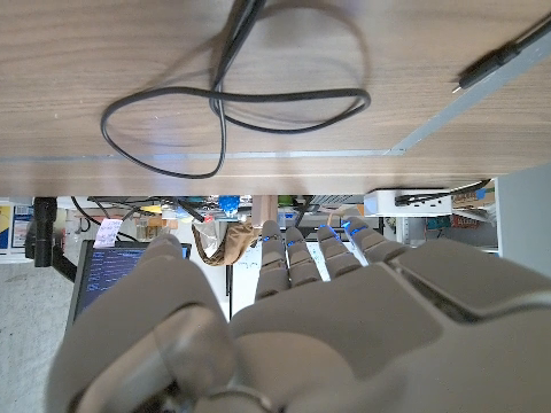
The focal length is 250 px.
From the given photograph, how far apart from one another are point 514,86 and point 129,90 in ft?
0.843

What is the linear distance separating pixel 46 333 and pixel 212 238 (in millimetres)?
935

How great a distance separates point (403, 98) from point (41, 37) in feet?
0.721

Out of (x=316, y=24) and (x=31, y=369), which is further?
(x=31, y=369)

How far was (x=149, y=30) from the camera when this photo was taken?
0.124 meters

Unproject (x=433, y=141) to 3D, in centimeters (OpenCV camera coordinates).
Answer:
(15.9, -6.0, 27.6)

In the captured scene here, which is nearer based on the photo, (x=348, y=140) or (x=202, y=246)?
(x=348, y=140)

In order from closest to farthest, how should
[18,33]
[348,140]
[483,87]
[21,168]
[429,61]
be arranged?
[18,33]
[429,61]
[483,87]
[348,140]
[21,168]

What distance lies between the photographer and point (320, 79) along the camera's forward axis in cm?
16.7

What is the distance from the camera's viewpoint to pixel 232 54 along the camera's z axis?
0.427 ft

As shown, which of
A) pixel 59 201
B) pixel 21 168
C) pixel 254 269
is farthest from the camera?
pixel 254 269

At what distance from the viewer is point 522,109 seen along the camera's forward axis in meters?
0.213

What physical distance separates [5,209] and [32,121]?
36.50 inches

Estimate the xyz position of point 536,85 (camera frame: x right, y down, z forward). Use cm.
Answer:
(16.9, -7.2, 18.3)

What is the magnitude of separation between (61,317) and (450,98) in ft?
5.873

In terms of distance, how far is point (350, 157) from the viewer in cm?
31.7

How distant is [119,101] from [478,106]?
0.265 metres

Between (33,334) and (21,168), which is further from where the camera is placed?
(33,334)

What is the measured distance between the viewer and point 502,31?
0.137 m

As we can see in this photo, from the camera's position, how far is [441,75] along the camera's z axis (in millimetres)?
168

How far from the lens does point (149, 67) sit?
0.488 feet

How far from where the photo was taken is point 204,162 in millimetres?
322

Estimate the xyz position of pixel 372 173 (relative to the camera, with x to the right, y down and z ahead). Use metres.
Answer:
(0.143, -0.044, 0.396)
